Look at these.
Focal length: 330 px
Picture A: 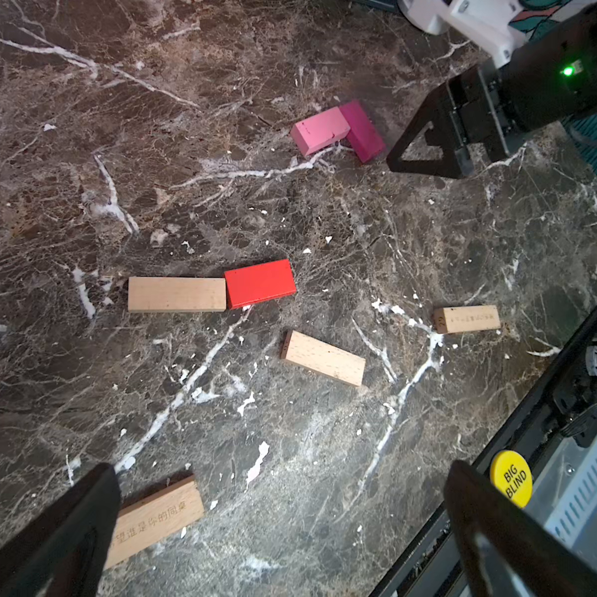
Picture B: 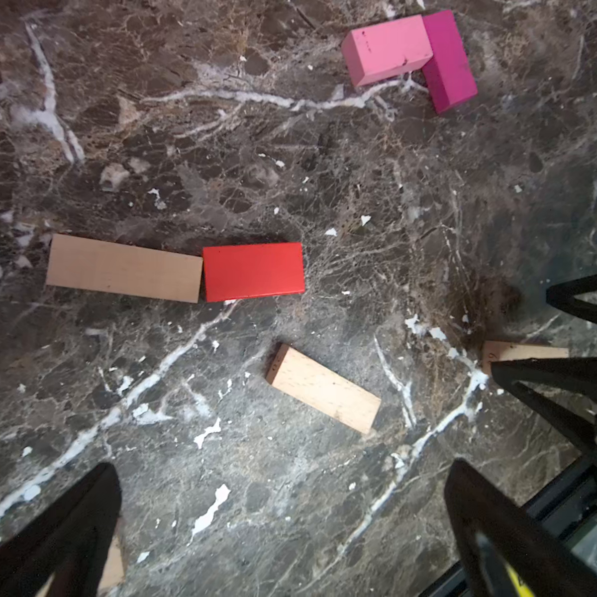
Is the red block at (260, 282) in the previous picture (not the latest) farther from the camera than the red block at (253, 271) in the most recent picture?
Yes.
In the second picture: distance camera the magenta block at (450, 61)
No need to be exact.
24 centimeters.
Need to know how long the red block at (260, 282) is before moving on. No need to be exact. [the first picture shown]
6 centimeters.
